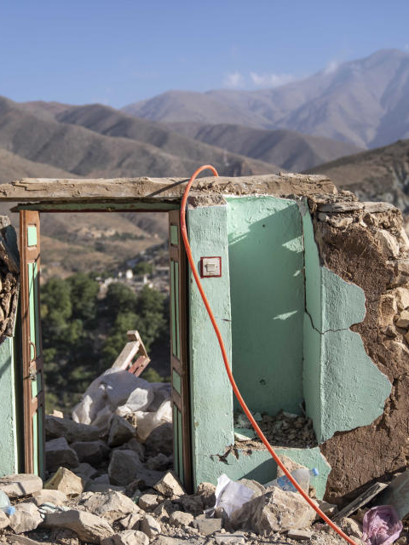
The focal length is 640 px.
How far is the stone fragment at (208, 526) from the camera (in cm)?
439.8
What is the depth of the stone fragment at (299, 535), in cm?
420.7
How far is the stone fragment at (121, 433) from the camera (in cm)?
619.1
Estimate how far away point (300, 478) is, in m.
4.69
